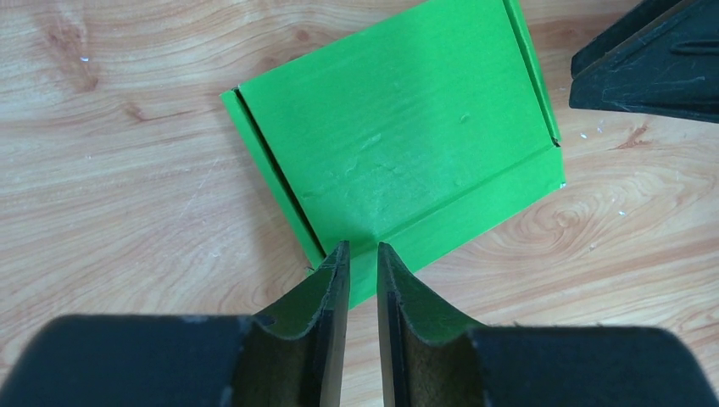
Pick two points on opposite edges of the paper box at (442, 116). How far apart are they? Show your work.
Real span ≈ 12.8 cm
Edges: (280, 204), (538, 64)
Span in pixels = √((538 − 280)² + (204 − 64)²) = 294 px
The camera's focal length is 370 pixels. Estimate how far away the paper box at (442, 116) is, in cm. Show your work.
Distance from the camera = focal length × real span ÷ span in pixels = 370 × 12.8 ÷ 294 = 16.1 cm
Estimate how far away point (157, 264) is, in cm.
16.0
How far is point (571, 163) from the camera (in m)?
0.20
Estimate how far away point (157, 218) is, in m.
0.16
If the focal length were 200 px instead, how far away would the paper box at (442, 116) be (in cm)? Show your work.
Distance from the camera = focal length × real span ÷ span in pixels = 200 × 12.8 ÷ 294 = 8.7 cm
